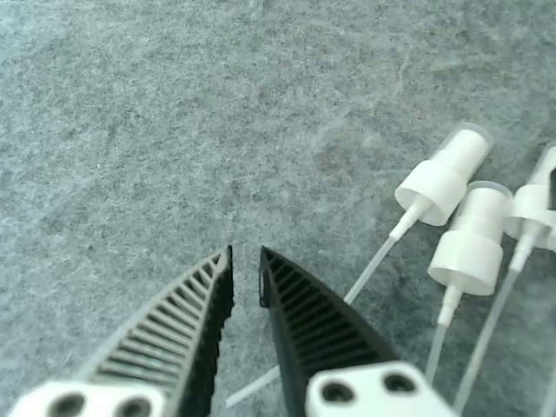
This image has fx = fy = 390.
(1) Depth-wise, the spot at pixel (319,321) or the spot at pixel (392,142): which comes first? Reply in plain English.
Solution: Looks like the spot at pixel (319,321).
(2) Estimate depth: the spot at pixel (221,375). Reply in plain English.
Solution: It's roughly 14.7 centimeters from the lens.
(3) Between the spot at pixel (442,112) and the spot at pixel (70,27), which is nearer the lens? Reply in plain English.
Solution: The spot at pixel (442,112) is closer.
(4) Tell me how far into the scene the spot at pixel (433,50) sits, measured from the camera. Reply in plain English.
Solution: 18.0 centimeters from the camera.
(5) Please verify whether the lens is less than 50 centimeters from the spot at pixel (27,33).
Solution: Yes.
